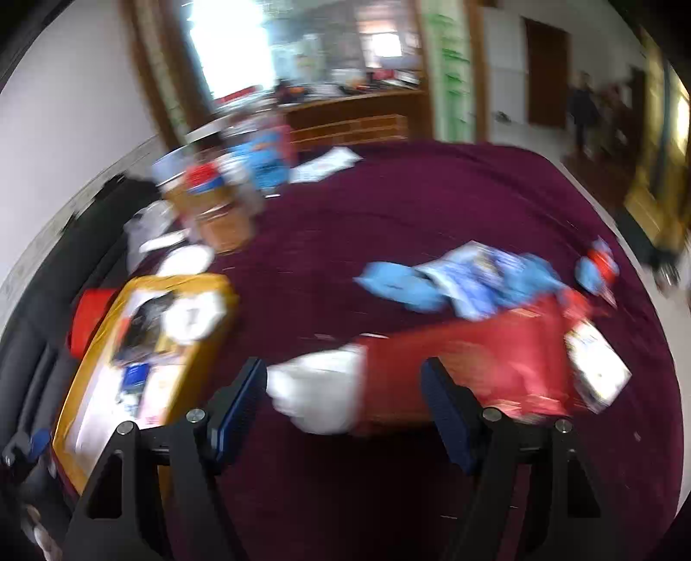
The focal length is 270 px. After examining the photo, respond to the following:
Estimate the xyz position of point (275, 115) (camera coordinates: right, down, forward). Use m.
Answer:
(-0.130, -0.333, 0.415)

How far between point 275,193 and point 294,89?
834 mm

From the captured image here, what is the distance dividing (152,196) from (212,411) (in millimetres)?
1560

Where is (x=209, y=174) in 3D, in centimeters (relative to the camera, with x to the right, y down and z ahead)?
(-17.9, -15.4, 29.7)

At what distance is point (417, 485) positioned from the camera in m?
0.146

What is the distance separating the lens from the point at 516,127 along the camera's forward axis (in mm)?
2715

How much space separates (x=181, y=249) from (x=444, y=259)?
1.417ft

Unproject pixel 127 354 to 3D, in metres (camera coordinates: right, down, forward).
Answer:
(-0.257, 0.076, 0.231)

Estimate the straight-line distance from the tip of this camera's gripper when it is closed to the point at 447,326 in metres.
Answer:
0.081

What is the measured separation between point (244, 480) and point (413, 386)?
0.515 ft

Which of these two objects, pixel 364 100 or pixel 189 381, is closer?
pixel 189 381

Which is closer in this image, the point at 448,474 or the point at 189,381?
the point at 448,474

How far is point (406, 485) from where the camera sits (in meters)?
0.148

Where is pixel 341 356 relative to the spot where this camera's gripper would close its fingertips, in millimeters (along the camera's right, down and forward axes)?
(-3, 18, 85)

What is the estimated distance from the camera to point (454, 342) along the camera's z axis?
0.160 m

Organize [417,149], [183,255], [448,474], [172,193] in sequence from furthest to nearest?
1. [417,149]
2. [183,255]
3. [172,193]
4. [448,474]

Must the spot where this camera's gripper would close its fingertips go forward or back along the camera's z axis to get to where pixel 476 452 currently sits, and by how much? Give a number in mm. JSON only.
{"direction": "back", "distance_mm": 71}

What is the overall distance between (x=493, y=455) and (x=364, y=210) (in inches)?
14.62

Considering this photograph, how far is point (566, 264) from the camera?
245mm

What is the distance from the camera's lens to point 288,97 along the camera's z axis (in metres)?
0.949

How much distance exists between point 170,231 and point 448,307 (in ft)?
1.756

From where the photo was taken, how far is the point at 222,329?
0.258 m

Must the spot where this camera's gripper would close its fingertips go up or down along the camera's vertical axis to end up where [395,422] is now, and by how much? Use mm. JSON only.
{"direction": "down", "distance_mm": 55}

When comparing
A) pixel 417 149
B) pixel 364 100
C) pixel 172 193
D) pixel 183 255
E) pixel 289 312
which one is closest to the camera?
pixel 289 312

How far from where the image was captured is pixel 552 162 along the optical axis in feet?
6.299

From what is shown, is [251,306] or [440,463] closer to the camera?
[440,463]

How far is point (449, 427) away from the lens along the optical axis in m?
0.074
